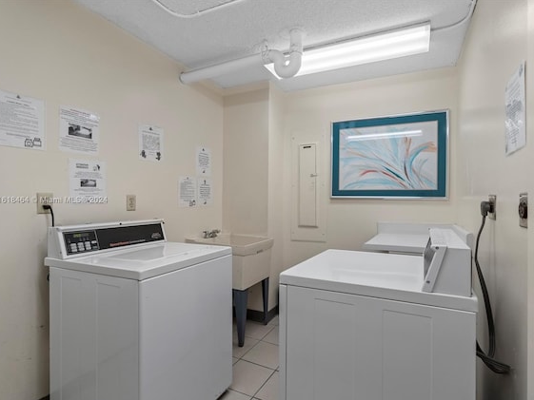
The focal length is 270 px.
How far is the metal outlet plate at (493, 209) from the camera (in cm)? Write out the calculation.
Edge pixels: (492, 194), (492, 219)
Physical span ≈ 12.0 cm
Span in pixels = 219 - 194 = 25 px
Depth = focal length × physical span / span in pixels = 270 × 12.0 / 25 = 129.6 cm
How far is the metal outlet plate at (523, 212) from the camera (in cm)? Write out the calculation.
Edge pixels: (523, 192), (523, 228)
Physical span ≈ 11.6 cm
Span in pixels = 228 - 192 = 36 px
Depth = focal length × physical span / span in pixels = 270 × 11.6 / 36 = 87.0 cm
